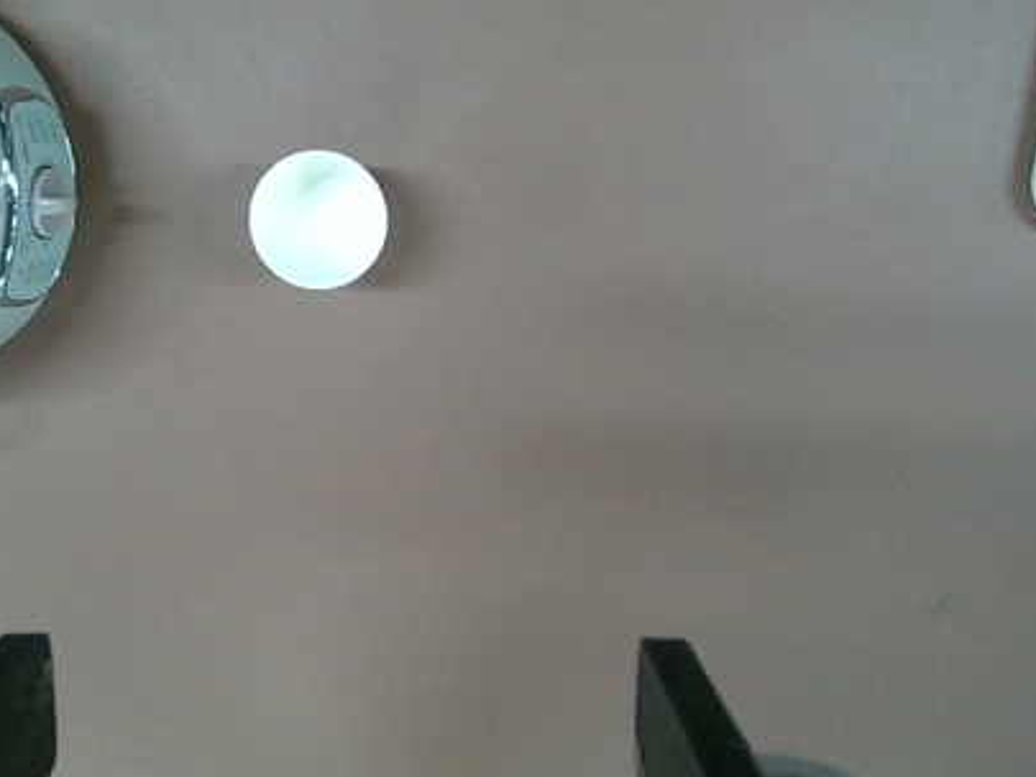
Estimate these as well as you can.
What width must the gripper clear to close on the white cup located at 315,203?
A) 14.3 in
B) 6.6 in
C) 3.0 in
D) 31.0 in
C
